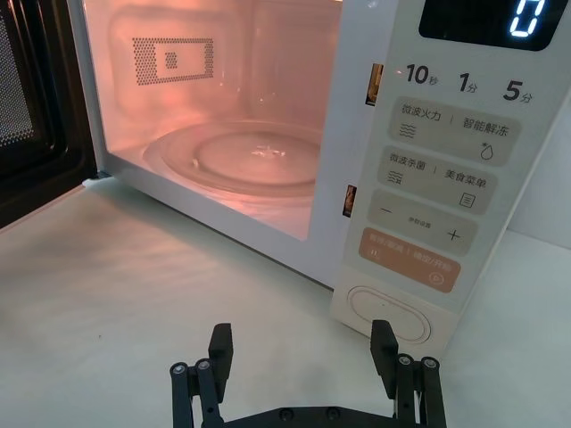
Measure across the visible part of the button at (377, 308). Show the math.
Physical size ≈ 5.5 cm
Opposite edges: (348, 294), (429, 335)
Size in the image = √((429 - 348)² + (335 - 294)²) = 91 px
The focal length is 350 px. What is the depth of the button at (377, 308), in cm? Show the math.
Distance = focal length × physical size / size in the image = 350 × 5.5 / 91 = 21.2 cm
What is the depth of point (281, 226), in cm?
29.0
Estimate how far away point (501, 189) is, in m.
0.161
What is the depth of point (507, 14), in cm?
13.7
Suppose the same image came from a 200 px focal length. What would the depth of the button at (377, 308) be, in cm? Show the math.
Distance = focal length × physical size / size in the image = 200 × 5.5 / 91 = 12.1 cm
